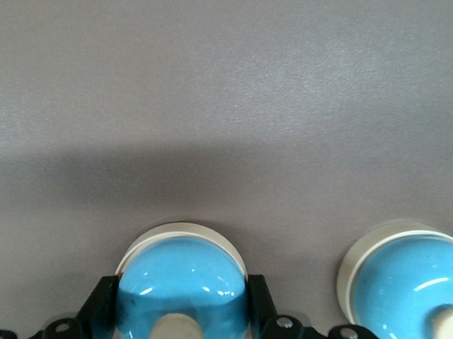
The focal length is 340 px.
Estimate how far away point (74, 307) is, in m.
0.174
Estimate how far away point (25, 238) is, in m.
0.171
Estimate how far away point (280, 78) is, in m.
0.155
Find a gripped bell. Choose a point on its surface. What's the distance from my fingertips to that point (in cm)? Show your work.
Where the fingertips would meet: at (182, 290), depth ≈ 16.4 cm
Gripped bell: at (180, 293), depth ≈ 12.4 cm
Forward = object depth - fingertip depth = 12.4 - 16.4 = -4.0 cm
Right of the fingertips ≈ 0.2 cm
Down from the fingertips ≈ -1.3 cm
Distance = sqrt(forward^2 + right^2 + down^2) = sqrt((-4.0)^2 + 0.2^2 + (-1.3)^2) = 4.2 cm
